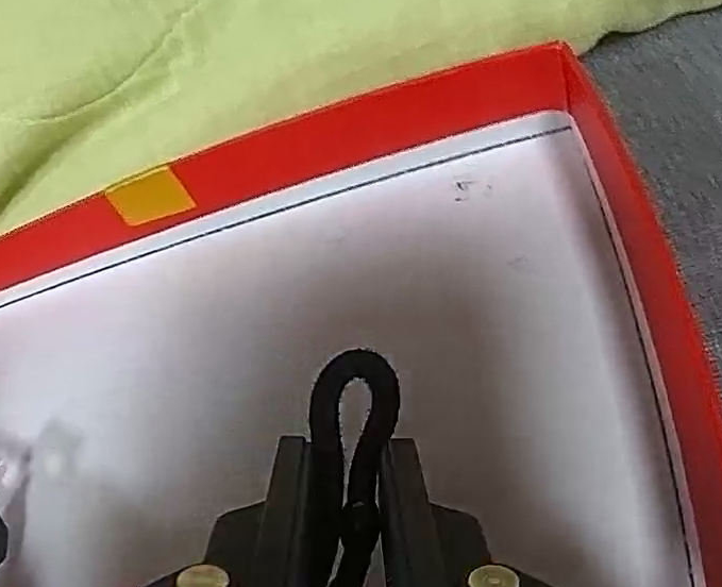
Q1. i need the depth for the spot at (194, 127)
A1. The range from the camera to the spot at (194, 127) is 0.196 meters.

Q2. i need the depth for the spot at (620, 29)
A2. The range from the camera to the spot at (620, 29) is 0.177 meters.

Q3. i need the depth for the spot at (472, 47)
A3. The range from the camera to the spot at (472, 47) is 0.172 meters.

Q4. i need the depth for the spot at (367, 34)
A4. The range from the camera to the spot at (367, 34) is 0.177 meters.

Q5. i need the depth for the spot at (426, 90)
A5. The range from the camera to the spot at (426, 90) is 0.156 meters.

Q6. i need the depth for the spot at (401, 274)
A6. The range from the camera to the spot at (401, 274) is 0.161 meters.

